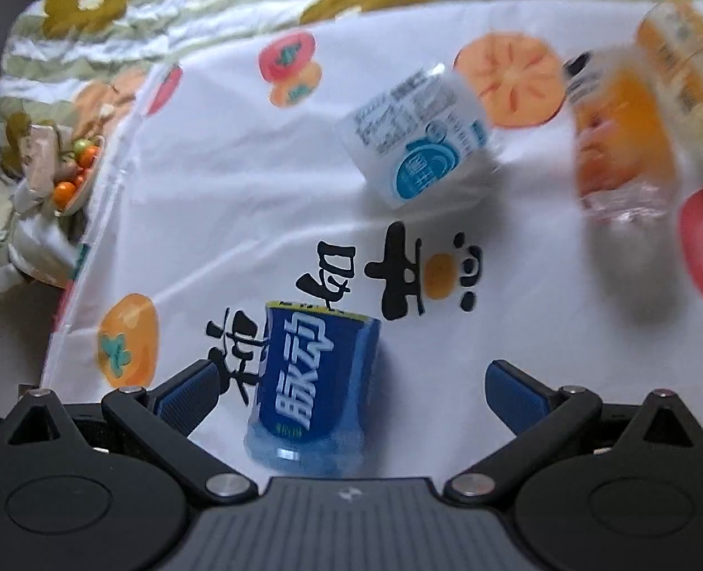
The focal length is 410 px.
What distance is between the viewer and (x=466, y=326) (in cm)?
22.8

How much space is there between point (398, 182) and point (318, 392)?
0.380 ft

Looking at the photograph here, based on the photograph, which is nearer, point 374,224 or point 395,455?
point 395,455

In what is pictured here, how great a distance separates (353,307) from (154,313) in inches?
7.09

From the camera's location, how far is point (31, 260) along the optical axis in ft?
2.686

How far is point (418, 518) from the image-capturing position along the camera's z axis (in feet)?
0.168

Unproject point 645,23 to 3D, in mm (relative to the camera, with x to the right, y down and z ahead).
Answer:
(183, -159, 170)

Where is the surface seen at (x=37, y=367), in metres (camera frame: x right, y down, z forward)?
(-1.002, 0.277, 1.038)

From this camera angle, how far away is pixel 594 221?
0.688 feet

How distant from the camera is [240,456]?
0.871 ft

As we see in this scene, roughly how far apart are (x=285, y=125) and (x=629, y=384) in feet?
0.977

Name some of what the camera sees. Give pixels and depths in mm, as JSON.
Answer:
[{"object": "orange-labelled bottle", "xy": [623, 140], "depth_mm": 157}, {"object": "white cloth", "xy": [254, 235], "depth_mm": 298}, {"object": "blue cup", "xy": [313, 386], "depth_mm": 194}]

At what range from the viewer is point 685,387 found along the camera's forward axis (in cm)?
17.1

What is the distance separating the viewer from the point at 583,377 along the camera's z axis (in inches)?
7.78

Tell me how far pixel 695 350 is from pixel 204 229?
1.160 ft

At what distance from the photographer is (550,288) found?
0.701 feet

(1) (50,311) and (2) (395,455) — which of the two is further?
(1) (50,311)

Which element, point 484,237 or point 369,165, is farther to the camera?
point 484,237
